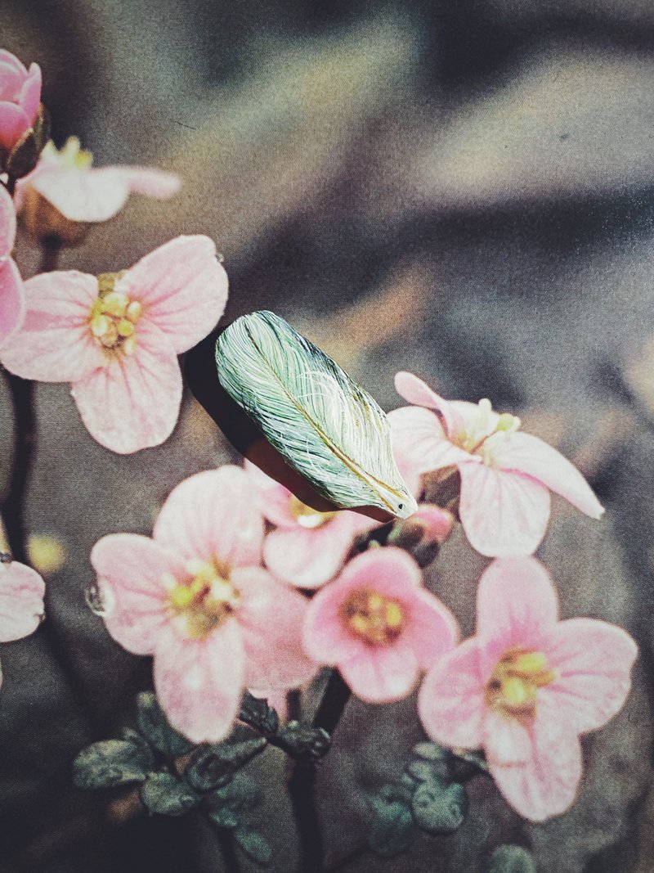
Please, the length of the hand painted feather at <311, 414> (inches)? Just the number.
1.6

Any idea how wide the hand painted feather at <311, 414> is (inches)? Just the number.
0.6

